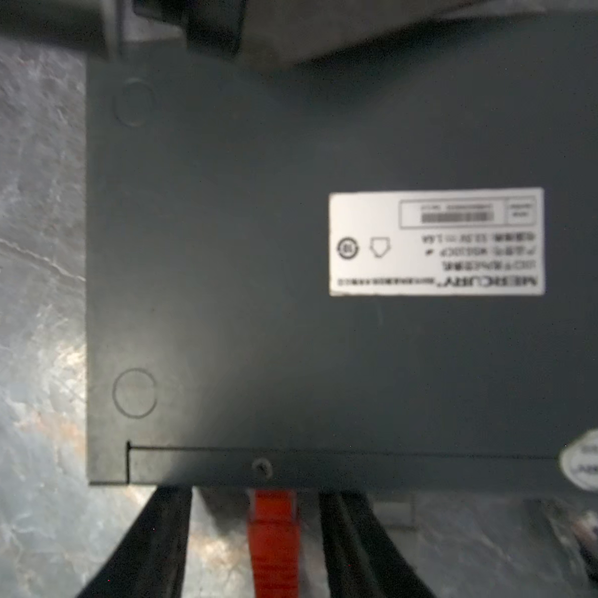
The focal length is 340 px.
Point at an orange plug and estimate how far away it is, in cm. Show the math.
Position in the image: (273, 523)
Edges: (248, 543), (299, 543)
Size in pixels = 299 - 248 = 51 px
Real size ≈ 1.3 cm
Depth = focal length * real size / size in pixels = 340 * 1.3 / 51 = 8.7 cm
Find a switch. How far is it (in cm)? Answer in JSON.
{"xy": [288, 310], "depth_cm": 8.0}
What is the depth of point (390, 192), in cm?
8.0
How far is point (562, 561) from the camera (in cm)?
9.5
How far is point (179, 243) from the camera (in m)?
0.08
